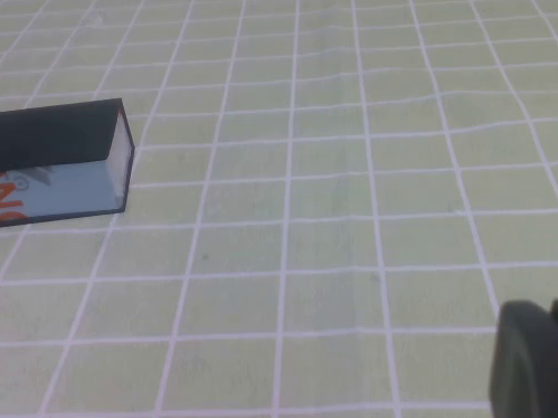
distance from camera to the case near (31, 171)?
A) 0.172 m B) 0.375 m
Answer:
B
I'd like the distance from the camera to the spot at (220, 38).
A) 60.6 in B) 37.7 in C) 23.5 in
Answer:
C
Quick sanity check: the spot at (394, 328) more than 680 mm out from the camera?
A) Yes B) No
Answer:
B
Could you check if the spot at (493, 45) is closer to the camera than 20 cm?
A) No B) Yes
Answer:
A
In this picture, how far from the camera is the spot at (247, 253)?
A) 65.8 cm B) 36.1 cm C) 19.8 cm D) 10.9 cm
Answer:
B
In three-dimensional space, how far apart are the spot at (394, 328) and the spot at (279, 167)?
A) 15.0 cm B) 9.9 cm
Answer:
A
